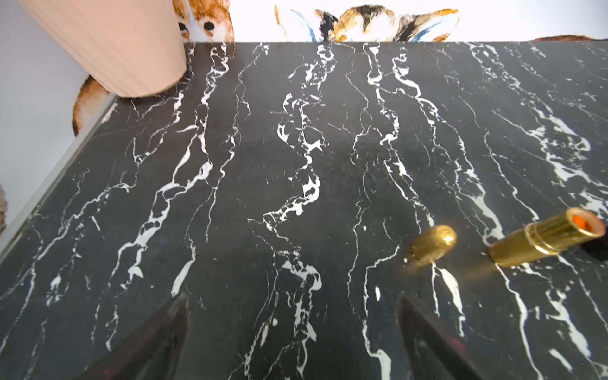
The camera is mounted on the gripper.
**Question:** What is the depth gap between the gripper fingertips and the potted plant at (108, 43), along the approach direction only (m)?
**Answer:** 0.182m

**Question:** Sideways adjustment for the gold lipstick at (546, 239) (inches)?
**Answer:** right: 6.0in

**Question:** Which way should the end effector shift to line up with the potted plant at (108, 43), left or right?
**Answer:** left

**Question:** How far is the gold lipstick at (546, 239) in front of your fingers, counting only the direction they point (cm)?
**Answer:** 3.9cm

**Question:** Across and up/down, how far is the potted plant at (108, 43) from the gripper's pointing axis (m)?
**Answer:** left: 0.185m, then up: 0.111m

